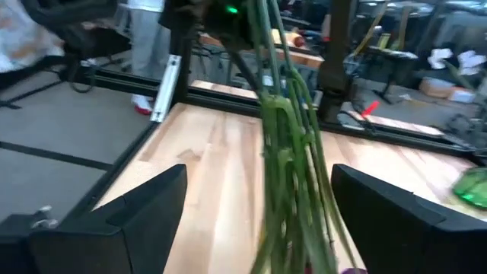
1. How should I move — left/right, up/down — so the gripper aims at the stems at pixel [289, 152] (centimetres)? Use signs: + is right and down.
0.9, -1.3
